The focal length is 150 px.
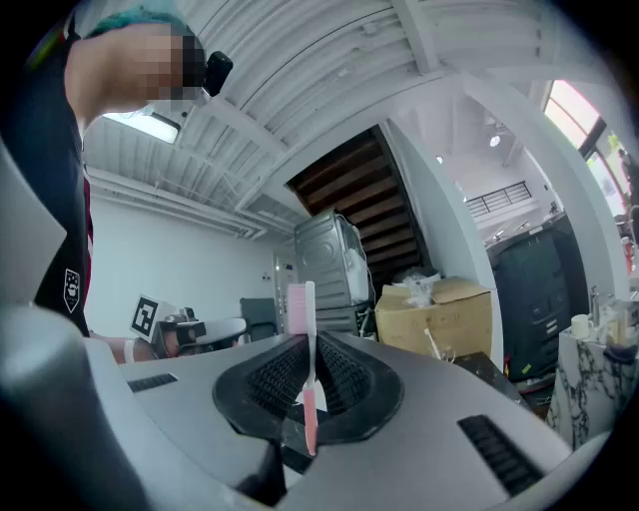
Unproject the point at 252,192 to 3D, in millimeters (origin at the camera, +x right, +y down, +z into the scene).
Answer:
(-845, -785, 1731)

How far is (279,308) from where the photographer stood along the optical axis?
2577 millimetres

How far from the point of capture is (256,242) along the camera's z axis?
2754 mm

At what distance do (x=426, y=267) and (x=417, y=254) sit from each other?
1.006m

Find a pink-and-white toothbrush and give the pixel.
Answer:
(300, 311)

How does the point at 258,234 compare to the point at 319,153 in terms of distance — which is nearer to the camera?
the point at 319,153

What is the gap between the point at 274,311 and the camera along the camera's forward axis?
2420 millimetres

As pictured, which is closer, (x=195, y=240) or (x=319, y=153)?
(x=319, y=153)

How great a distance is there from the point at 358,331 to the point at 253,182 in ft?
7.072

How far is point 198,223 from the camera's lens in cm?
191.2

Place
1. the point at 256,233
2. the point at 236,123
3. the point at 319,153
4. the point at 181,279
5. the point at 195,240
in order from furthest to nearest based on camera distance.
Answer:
the point at 256,233 → the point at 195,240 → the point at 181,279 → the point at 319,153 → the point at 236,123

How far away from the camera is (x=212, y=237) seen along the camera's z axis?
83.07 inches

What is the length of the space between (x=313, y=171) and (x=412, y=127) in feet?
4.008

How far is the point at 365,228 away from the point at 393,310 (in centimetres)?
176.6

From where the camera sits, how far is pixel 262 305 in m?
2.288

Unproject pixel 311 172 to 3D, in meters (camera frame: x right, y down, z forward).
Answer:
(-0.104, -1.057, 1.795)

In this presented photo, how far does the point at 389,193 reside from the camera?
1801mm

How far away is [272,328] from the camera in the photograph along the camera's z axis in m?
2.264
